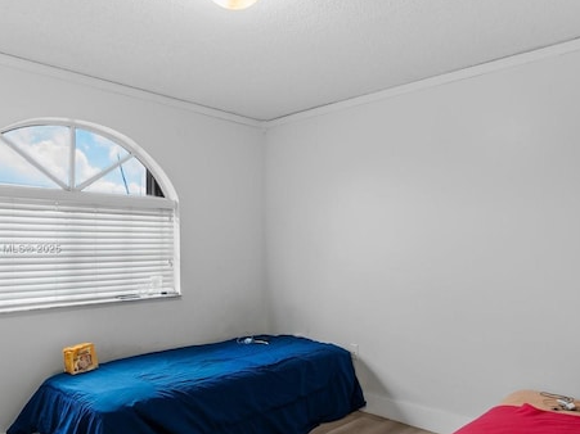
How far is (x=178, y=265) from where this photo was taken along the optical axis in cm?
384

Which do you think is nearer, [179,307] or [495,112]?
[495,112]

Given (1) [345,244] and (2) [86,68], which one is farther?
(1) [345,244]

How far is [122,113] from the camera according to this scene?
3539 millimetres

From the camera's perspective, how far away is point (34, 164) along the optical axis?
3188mm

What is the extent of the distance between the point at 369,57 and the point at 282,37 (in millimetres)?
613

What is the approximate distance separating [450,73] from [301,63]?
1035mm

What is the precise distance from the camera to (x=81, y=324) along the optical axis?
127 inches

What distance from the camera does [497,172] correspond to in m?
2.97

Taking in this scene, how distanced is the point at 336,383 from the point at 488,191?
179cm

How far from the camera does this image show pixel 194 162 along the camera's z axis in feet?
13.1

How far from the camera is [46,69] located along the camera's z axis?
3160 millimetres

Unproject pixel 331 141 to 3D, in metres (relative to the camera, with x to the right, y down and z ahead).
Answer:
(0.35, -0.63, 3.96)

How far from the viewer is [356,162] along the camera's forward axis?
3.76 metres

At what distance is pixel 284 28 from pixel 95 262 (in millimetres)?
2112

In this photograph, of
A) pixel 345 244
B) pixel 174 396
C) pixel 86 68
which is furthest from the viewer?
pixel 345 244

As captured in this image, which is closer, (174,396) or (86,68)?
(174,396)

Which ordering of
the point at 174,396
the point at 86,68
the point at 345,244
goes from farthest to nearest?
the point at 345,244 → the point at 86,68 → the point at 174,396

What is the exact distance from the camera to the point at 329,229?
392 cm

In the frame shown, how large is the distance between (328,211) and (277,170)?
760 mm

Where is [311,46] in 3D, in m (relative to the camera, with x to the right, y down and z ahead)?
(0.13, -1.02, 2.84)

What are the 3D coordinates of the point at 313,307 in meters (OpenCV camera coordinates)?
(0.21, 0.80, 4.01)

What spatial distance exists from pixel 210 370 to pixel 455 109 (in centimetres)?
242
